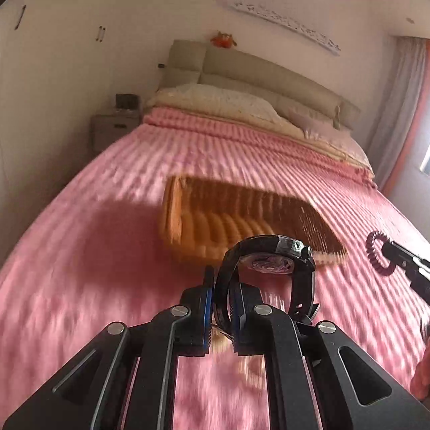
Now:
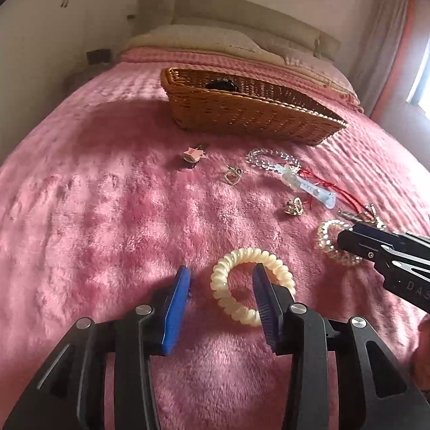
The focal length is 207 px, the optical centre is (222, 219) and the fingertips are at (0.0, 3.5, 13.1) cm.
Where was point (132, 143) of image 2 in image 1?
[130, 279]
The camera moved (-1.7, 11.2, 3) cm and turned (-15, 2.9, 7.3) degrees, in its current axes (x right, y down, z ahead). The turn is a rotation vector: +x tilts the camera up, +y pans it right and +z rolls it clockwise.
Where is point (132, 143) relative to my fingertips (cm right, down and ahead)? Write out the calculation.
Match in image 1: (130, 279)
Lens distortion: too large to triangulate
Estimated depth ≈ 20.1 cm
Right of the camera ≈ -10.0 cm
Down from the camera ≈ -8.5 cm
From the fingertips = (right, down, depth) - fingertips = (-10.0, -8.5, 20.1) - (0.0, 3.5, 13.1) = (-10.0, -12.0, 7.0) cm
Would closing now pinch that exact spot? no
